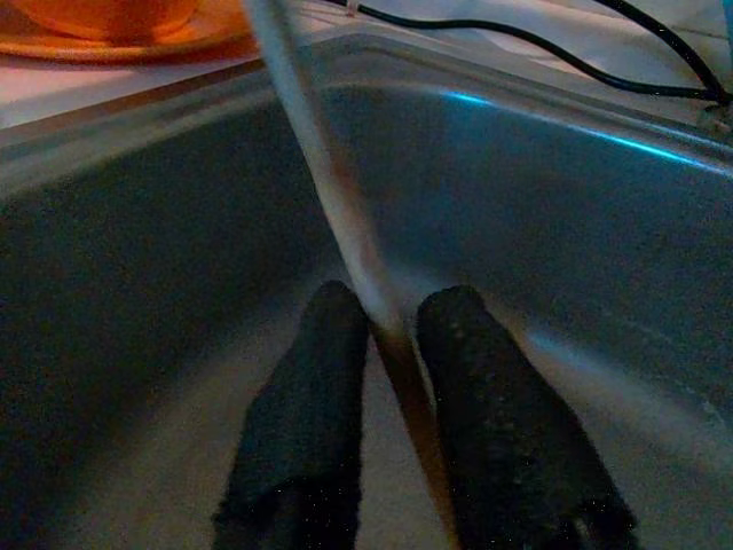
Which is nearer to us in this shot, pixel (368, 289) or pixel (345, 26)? Pixel (368, 289)
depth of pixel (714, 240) 24.7 cm
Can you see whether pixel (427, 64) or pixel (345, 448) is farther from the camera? Pixel (427, 64)
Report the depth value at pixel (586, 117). 26.5 cm
